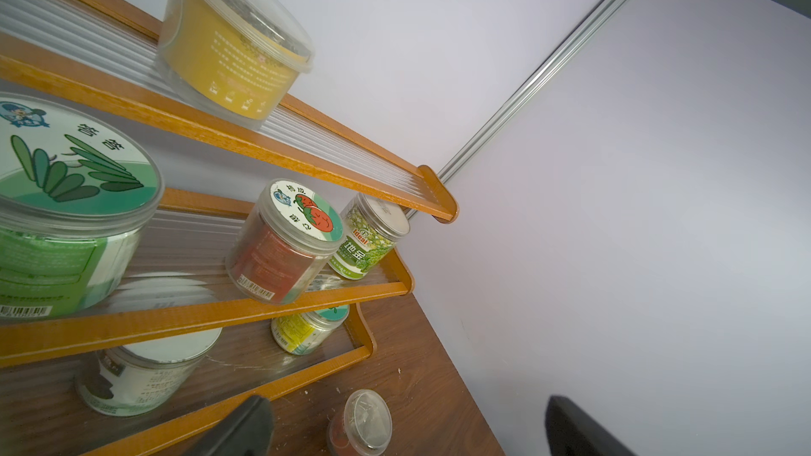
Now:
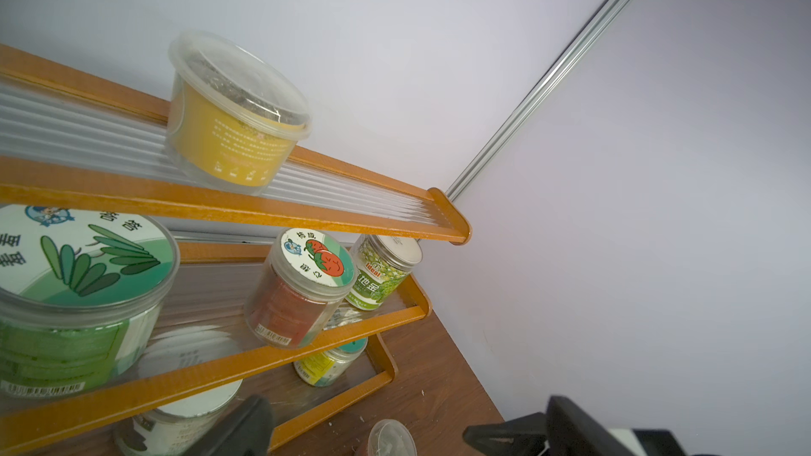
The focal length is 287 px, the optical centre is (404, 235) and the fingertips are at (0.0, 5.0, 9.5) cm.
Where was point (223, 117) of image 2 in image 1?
[225, 30]
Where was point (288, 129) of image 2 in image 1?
[292, 57]
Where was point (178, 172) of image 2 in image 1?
[170, 90]
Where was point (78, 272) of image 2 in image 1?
[53, 178]
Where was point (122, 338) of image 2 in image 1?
[98, 261]
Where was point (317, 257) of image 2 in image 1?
[306, 211]
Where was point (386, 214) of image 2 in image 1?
[378, 178]
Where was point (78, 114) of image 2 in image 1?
[59, 7]
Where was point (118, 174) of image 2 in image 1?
[106, 73]
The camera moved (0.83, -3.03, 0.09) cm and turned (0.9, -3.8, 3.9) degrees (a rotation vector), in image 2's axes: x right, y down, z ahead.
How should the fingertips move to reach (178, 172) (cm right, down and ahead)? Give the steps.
In image 1: (170, 90)
Lens distortion: small, but non-square pixels can throw off triangulation
Depth by eye ≈ 16.7 cm
Right of the camera ≈ -13.2 cm
Down from the camera ≈ -3.5 cm
Offset = (right, down, depth) − fingertips = (-13.2, -3.5, 16.7) − (0.0, 5.0, 9.5) = (-13.2, -8.5, 7.2) cm
Between the fingers? no
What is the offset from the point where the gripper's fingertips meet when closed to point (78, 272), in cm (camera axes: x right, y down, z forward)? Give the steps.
In image 1: (53, 178)
Lens distortion: small, but non-square pixels can throw off triangulation
Depth by eye ≈ 14.9 cm
Right of the camera ≈ -17.0 cm
Down from the camera ≈ 1.7 cm
Offset = (right, down, depth) − fingertips = (-17.0, 1.7, 14.9) − (0.0, 5.0, 9.5) = (-17.0, -3.3, 5.4) cm
Between the fingers? no
